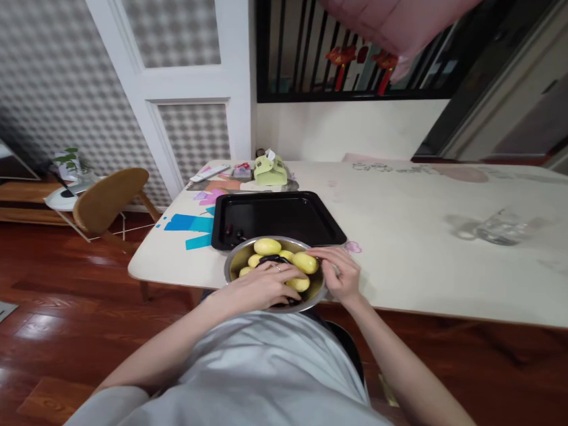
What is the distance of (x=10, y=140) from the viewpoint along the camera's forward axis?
3.472ft

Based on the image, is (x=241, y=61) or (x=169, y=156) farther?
(x=169, y=156)

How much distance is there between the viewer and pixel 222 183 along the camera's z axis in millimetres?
791

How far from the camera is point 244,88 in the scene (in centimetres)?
89.1

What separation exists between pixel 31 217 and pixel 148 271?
6.343ft

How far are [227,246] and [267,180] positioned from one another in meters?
0.394

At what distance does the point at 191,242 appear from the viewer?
528 millimetres

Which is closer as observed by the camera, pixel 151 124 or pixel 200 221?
pixel 200 221

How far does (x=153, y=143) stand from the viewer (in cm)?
108.8

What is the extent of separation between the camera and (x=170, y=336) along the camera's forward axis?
29.4cm

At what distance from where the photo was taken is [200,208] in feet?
2.155

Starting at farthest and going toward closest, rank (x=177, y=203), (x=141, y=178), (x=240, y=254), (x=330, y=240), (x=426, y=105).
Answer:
1. (x=426, y=105)
2. (x=141, y=178)
3. (x=177, y=203)
4. (x=330, y=240)
5. (x=240, y=254)

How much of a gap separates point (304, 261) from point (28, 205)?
7.214 ft

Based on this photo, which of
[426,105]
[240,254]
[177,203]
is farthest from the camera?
[426,105]

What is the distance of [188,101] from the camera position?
939 millimetres

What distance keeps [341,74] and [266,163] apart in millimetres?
868

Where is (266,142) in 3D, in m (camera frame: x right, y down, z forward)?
(-0.121, -0.639, 1.413)

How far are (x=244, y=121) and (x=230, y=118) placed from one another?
7.4 centimetres

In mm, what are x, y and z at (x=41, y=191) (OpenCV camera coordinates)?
(-1823, -205, 1251)

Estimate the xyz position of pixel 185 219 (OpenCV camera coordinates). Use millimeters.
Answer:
(-300, 29, 601)

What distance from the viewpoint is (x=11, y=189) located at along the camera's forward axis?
1190 mm

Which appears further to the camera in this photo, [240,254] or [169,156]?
[169,156]

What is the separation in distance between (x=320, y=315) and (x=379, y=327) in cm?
19.0
